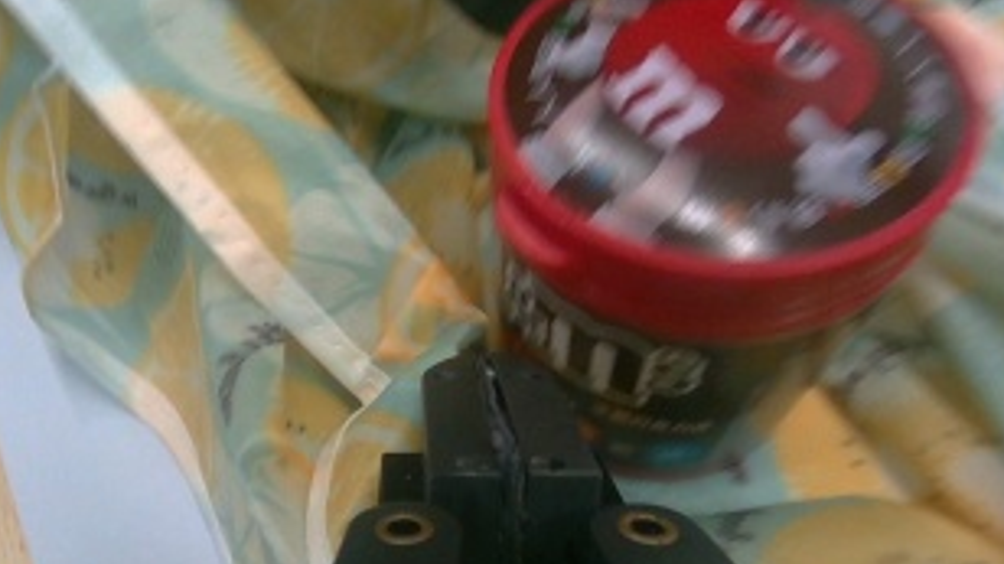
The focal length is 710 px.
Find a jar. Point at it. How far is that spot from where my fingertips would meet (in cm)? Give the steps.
Where the fingertips would meet: at (478, 415), depth ≈ 11.2 cm
Jar: at (728, 164), depth ≈ 8.7 cm
Ahead = object depth - fingertip depth = 8.7 - 11.2 = -2.5 cm
Right of the fingertips ≈ 2.9 cm
Down from the fingertips ≈ -3.2 cm
Straight-line distance = sqrt(ahead^2 + right^2 + down^2) = sqrt((-2.5)^2 + 2.9^2 + (-3.2)^2) = 5.0 cm
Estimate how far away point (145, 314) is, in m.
0.171
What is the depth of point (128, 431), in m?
0.166
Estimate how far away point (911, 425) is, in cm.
13.8
